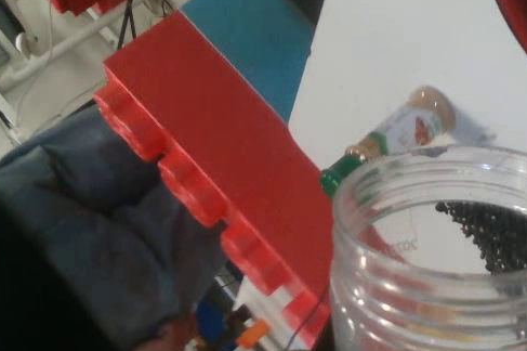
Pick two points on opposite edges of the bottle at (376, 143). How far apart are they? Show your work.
Physical size: about 10.4 cm
Edges: (321, 177), (449, 100)
Size in the image = sqrt((449 - 321)^2 + (177 - 100)^2) = 149 px
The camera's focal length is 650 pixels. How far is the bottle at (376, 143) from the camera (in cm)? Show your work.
Distance = focal length * physical size / size in the image = 650 * 10.4 / 149 = 45.4 cm
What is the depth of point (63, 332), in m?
1.02
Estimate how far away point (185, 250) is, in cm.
112.5
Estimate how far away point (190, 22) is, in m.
1.03
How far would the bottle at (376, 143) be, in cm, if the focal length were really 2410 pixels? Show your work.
Distance = focal length * physical size / size in the image = 2410 * 10.4 / 149 = 168.2 cm
